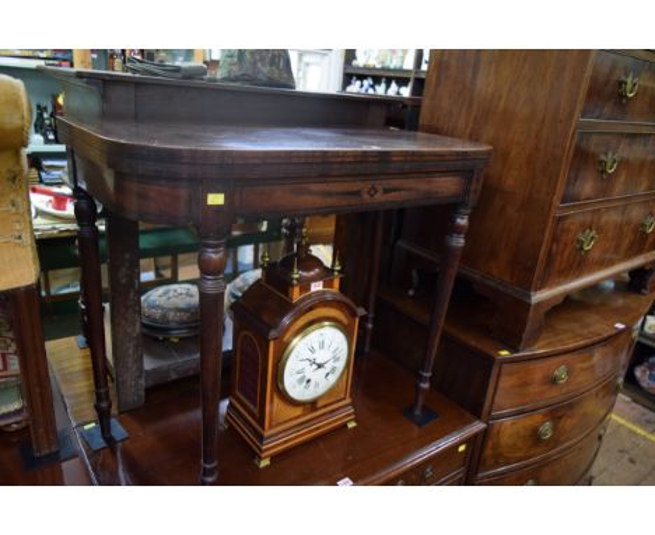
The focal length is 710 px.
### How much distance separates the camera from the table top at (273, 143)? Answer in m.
1.24

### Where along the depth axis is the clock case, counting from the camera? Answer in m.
1.47

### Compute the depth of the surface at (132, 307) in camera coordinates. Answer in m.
1.58

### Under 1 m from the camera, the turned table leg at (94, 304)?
no

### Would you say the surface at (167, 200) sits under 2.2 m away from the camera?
yes

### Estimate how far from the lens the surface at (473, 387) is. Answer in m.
1.77

